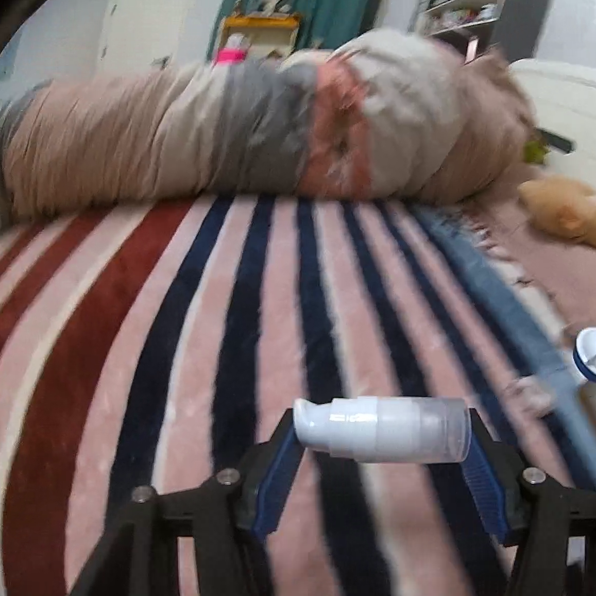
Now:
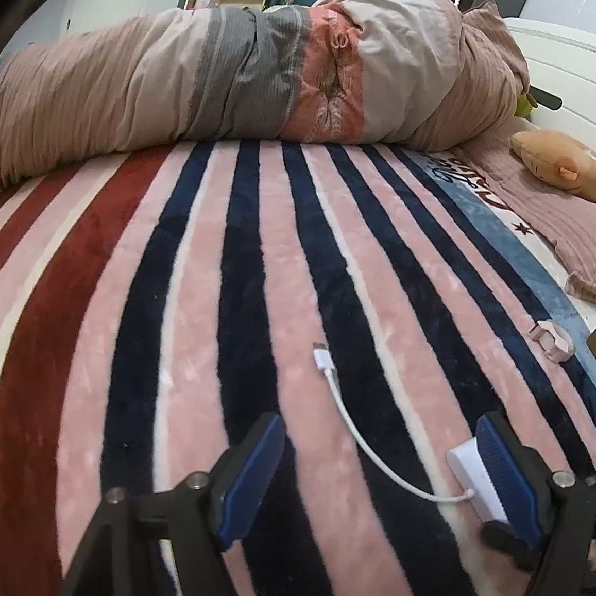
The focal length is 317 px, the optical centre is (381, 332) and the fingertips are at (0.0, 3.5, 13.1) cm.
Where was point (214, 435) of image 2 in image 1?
[201, 462]
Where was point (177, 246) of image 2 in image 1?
[191, 297]
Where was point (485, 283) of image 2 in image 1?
[468, 342]
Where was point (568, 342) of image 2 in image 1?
[547, 398]
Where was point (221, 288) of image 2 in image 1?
[223, 340]
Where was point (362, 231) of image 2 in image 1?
[356, 291]
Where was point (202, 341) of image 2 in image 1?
[202, 385]
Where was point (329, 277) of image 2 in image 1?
[318, 334]
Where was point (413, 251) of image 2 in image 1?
[402, 310]
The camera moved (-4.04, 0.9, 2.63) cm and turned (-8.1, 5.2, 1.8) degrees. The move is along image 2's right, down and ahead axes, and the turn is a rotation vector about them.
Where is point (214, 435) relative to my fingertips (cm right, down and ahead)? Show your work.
In image 1: (201, 462)
Lens distortion: too large to triangulate
Depth by eye ≈ 13.6 cm
Right of the camera ≈ -8.3 cm
Down from the camera ≈ 5.1 cm
From the fingertips = (right, down, depth) − fingertips = (-8.3, 5.1, 13.6) − (0.0, 3.5, 13.1) = (-8.3, 1.6, 0.5) cm
Would closing now pinch that exact spot? no
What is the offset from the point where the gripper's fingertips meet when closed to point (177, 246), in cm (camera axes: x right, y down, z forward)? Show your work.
In image 1: (191, 297)
Lens distortion: too large to triangulate
Depth by eye ≈ 21.3 cm
Right of the camera ≈ -16.7 cm
Down from the camera ≈ -7.0 cm
From the fingertips = (right, down, depth) − fingertips = (-16.7, -7.0, 21.3) − (0.0, 3.5, 13.1) = (-16.7, -10.5, 8.2) cm
Would closing now pinch that exact spot? no
